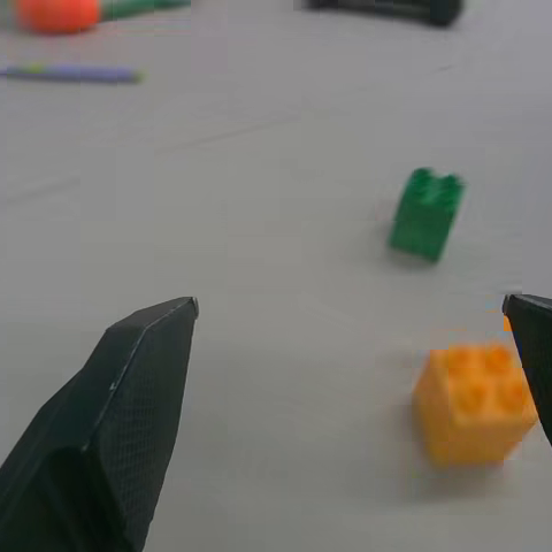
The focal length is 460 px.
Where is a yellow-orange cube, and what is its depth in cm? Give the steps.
Position in the image: (475, 403)
Edges: (470, 344), (478, 465)
Size in pixels = √((478 − 470)² + (465 − 344)²) = 121 px
Real size ≈ 4.2 cm
Distance from the camera = focal length × real size / size in pixels = 460 × 4.2 / 121 = 16.0 cm
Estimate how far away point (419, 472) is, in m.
0.15
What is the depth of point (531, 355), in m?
0.09
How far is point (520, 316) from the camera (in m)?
0.10
